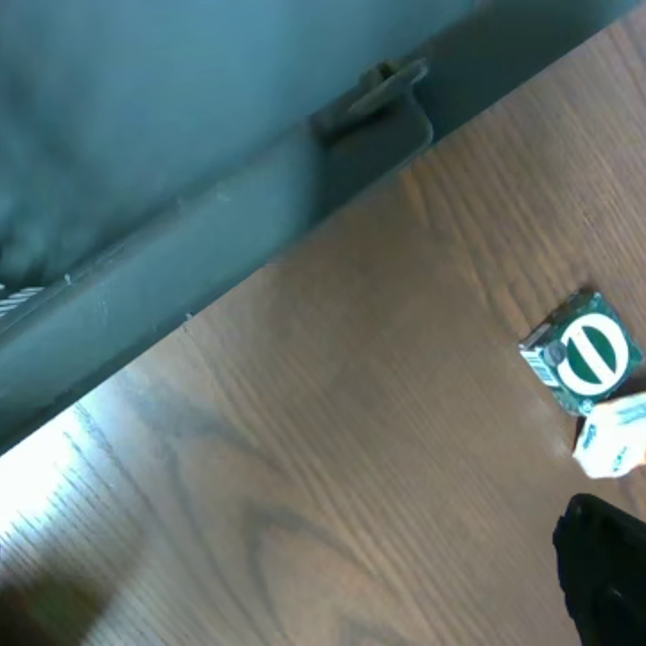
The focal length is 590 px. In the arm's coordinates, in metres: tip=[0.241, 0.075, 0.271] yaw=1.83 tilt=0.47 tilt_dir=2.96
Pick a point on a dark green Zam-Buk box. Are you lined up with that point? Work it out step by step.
Dark green Zam-Buk box: at (580, 350)
Going straight down, the gripper lands at: (175, 362)
Error right in the picture ~ 0.273 m
Error up in the picture ~ 0.007 m
Picture right, in the arm's axes = (cos(yaw), sin(yaw)) = (cos(1.83), sin(1.83)) = (-0.256, 0.967)
Picture up, in the arm's axes = (-sin(yaw), cos(yaw)) = (-0.967, -0.256)
Move = error right * picture right + error up * picture up = 0.273 * (-0.256, 0.967) + 0.007 * (-0.967, -0.256) = (-0.077, 0.262) m
Target = tip + move = (0.241, 0.075) + (-0.077, 0.262) = (0.164, 0.337) m
Length of the move = sqrt((-0.077)**2 + 0.262**2) = 0.273 m
Lined up (within 0.02 m)? 0.273 >= 0.02, so no
